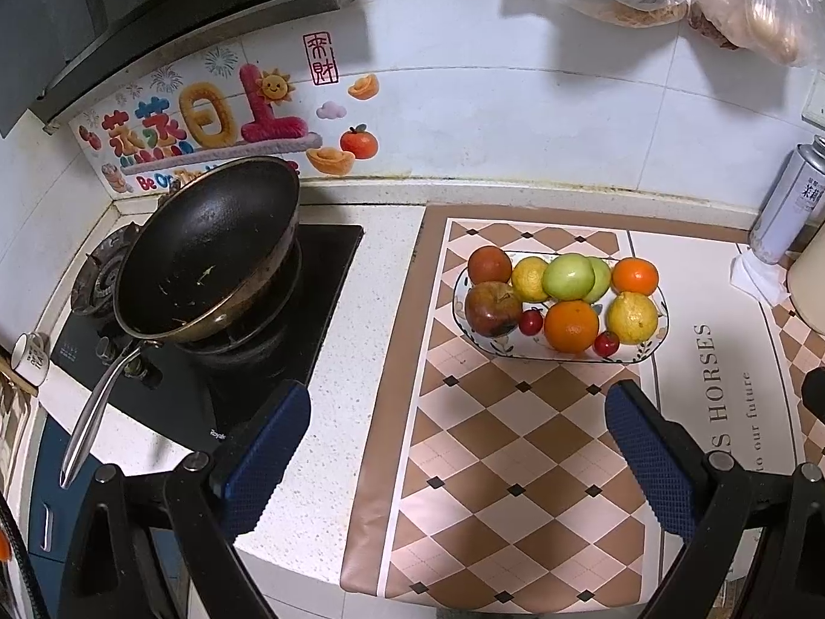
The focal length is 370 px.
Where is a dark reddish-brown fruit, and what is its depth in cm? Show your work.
Position in the image: (491, 307)
Endpoints: (464, 309), (522, 309)
Size in the image = 522 - 464 = 58 px
True size ~ 6.4 cm
Distance = focal length * true size / size in the image = 370 * 6.4 / 58 = 40.8 cm
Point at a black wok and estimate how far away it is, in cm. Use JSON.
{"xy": [216, 242], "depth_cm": 48.8}
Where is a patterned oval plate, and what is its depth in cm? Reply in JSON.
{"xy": [515, 345], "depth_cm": 42.7}
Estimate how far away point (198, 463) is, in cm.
6.4
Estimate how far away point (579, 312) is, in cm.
39.4
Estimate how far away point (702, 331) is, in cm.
42.5
